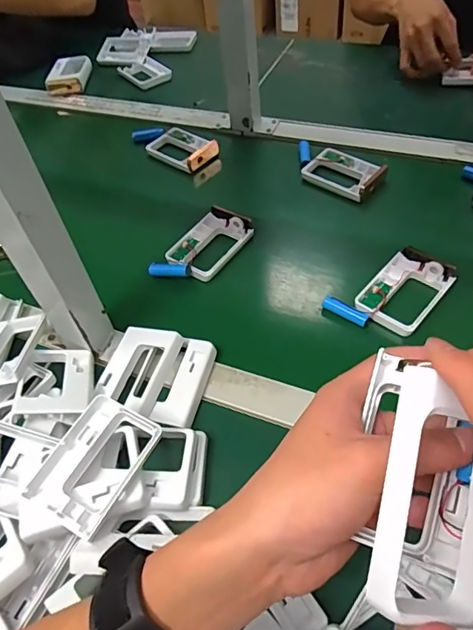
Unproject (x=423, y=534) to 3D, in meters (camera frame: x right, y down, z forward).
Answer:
(0.088, 0.104, 0.225)

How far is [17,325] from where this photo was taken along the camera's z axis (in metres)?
0.50

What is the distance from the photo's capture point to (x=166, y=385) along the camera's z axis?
446mm

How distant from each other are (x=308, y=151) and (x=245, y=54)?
0.513ft

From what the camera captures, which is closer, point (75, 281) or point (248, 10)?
point (75, 281)

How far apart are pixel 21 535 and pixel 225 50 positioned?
623 mm

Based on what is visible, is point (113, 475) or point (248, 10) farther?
point (248, 10)

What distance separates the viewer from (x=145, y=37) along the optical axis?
98.9 centimetres

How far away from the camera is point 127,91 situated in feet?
3.31

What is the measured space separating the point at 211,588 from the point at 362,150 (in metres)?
0.63

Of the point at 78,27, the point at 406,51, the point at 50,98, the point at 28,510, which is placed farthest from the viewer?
the point at 78,27

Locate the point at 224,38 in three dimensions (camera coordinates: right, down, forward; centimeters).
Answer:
(-1.6, -37.2, 64.2)

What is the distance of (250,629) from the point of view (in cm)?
31.9

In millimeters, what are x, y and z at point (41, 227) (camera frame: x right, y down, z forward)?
(-153, -68, 374)

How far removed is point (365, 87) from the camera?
2.708 ft

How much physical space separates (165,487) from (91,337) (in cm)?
17.4

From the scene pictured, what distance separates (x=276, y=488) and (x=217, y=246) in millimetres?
418

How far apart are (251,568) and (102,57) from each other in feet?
3.40

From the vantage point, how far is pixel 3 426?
0.40 m

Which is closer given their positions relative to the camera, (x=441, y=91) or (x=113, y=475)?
(x=113, y=475)

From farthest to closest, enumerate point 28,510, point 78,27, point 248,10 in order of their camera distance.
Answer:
point 78,27 → point 248,10 → point 28,510

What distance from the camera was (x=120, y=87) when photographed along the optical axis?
39.67 inches

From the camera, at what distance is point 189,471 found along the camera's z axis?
0.38m
